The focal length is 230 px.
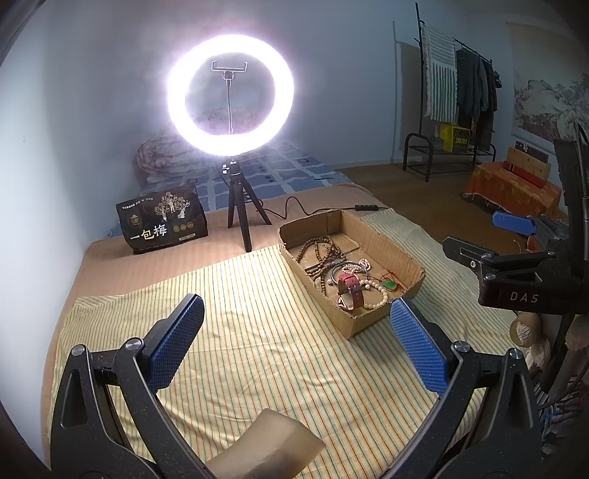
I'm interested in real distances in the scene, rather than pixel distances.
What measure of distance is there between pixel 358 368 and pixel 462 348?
258 millimetres

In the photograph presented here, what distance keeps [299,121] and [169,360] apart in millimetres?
1913

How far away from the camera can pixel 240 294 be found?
407 mm

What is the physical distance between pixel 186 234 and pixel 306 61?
168.4 cm

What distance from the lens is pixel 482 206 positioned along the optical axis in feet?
4.224

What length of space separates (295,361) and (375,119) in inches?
86.17

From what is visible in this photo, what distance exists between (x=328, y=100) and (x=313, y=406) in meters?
2.002

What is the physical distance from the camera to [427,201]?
1.424 m

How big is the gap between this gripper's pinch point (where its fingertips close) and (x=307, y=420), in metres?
0.218

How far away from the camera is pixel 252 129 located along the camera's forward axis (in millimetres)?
428

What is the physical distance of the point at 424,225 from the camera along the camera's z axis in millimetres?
1174

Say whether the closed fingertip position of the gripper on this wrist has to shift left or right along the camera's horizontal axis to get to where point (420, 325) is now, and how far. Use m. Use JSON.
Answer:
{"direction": "right", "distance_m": 0.054}

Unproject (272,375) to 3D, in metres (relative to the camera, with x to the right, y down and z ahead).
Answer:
(-0.030, 0.199, 0.270)

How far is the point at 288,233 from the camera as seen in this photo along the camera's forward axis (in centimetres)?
48.7

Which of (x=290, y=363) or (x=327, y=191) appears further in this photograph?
(x=327, y=191)

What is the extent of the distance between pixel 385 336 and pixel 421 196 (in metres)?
1.506

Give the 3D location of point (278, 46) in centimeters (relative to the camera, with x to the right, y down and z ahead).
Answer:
(-12.4, -144.1, 132.4)

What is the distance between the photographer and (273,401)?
237mm

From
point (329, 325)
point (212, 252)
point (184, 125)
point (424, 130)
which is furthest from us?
point (424, 130)

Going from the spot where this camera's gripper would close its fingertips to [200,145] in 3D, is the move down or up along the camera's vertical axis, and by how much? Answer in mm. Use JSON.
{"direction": "up", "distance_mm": 219}

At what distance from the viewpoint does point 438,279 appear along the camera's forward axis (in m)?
0.394

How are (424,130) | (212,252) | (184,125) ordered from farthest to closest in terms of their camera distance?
1. (424,130)
2. (212,252)
3. (184,125)

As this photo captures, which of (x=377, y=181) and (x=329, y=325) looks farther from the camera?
(x=377, y=181)

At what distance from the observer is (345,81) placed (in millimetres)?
1624

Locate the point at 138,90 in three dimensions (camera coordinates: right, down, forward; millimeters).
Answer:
(-1018, -929, 998)

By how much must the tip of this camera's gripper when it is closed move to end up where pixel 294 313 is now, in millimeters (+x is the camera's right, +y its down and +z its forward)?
(-1, 100, 232)
